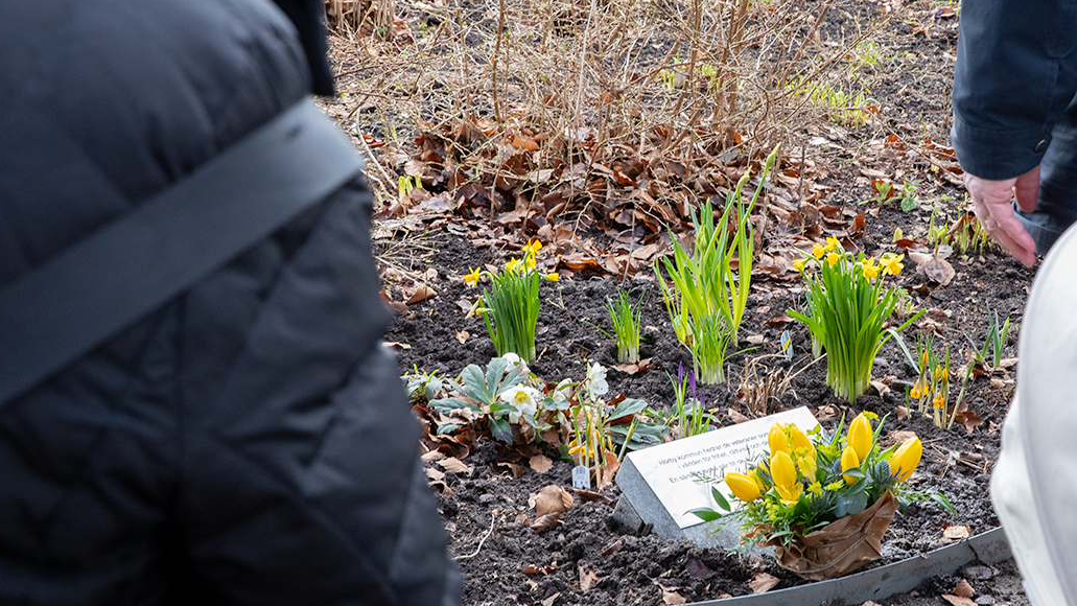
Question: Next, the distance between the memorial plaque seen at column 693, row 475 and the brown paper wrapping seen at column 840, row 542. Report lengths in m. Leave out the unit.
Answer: 0.25

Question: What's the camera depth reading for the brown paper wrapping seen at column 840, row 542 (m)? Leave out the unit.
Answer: 2.42

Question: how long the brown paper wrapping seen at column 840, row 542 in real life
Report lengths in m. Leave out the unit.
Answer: 0.17

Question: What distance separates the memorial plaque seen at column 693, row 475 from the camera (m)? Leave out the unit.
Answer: 2.57

